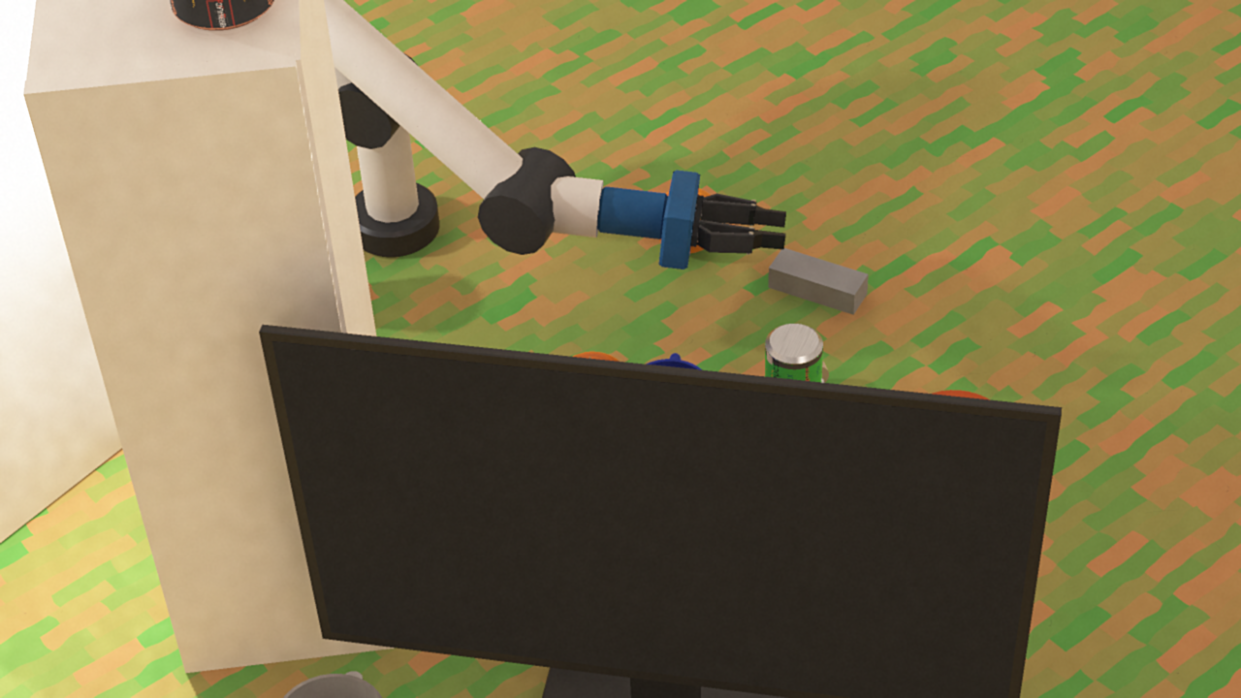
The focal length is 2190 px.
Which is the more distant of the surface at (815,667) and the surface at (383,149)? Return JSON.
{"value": "surface at (383,149)"}
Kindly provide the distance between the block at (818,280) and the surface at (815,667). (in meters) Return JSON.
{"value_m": 0.58}
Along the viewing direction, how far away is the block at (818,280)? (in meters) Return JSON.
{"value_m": 2.22}
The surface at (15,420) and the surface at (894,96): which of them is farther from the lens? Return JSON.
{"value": "surface at (894,96)"}
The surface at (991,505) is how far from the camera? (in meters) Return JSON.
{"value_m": 1.58}
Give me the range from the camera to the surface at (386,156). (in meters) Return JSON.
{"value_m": 2.24}
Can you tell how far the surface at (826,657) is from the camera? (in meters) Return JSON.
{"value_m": 1.73}
